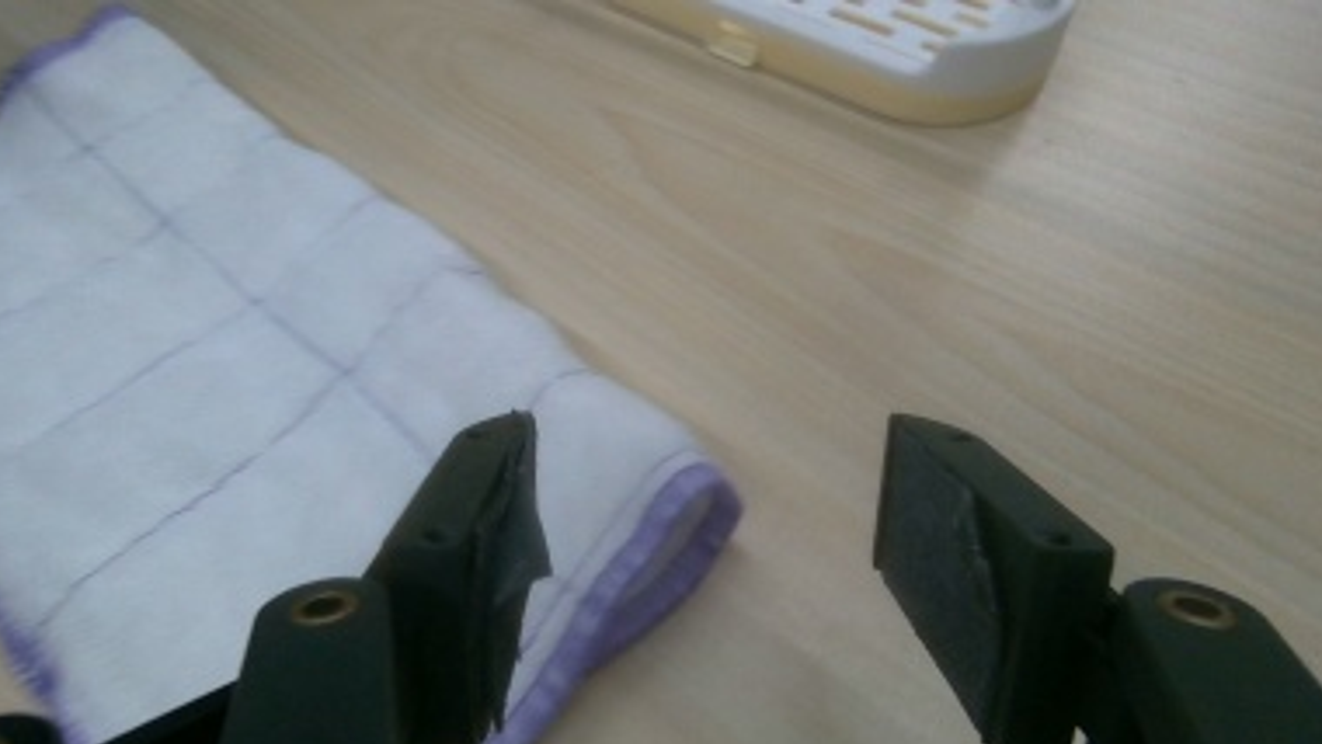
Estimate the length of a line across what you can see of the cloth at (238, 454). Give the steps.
Physical size ≈ 13.1 cm
Opposite edges: (43, 697), (425, 223)
Size in pixels = sqrt((425 - 43)^2 + (697 - 223)^2) = 609 px
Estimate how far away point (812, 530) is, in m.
0.157
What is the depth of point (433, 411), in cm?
16.8
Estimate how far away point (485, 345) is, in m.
0.172
